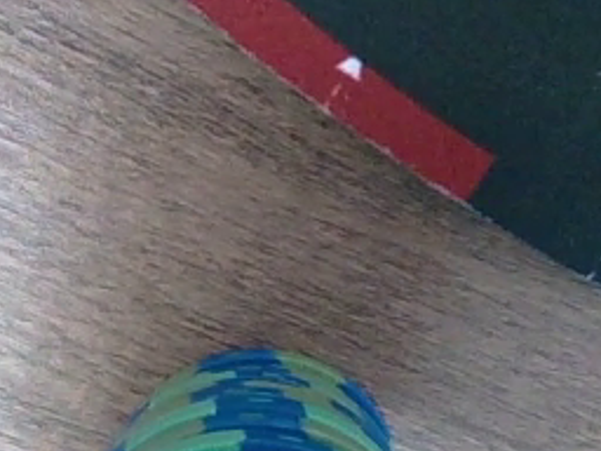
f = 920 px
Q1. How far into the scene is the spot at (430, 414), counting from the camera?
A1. I'd say 12.9 cm.

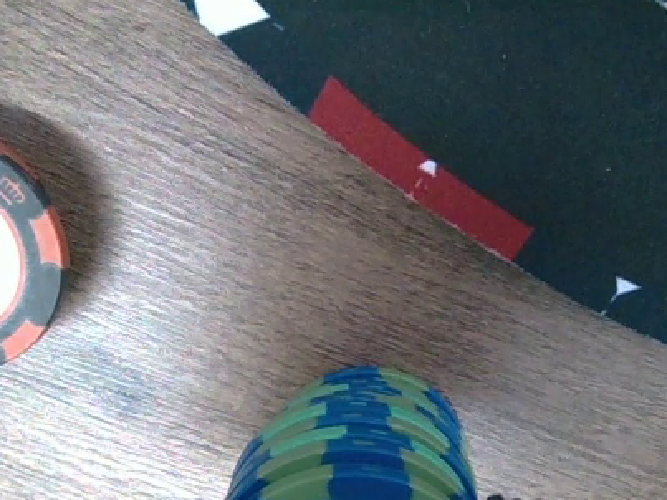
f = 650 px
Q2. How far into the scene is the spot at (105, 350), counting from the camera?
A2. I'd say 12.1 cm.

